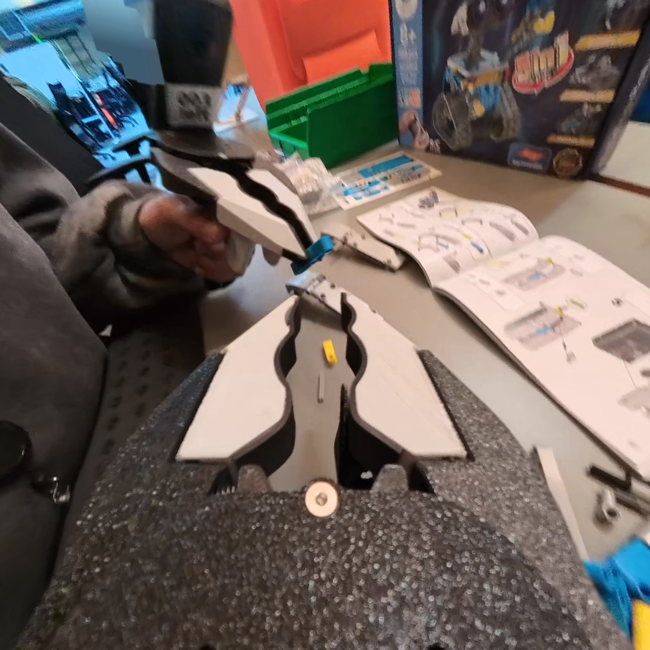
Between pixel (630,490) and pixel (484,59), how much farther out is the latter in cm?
~20.0 centimetres

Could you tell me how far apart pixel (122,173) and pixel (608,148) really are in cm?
~119.2 centimetres

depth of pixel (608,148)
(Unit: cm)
~32.0 centimetres

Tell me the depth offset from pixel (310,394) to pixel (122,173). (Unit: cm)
~67.3 centimetres

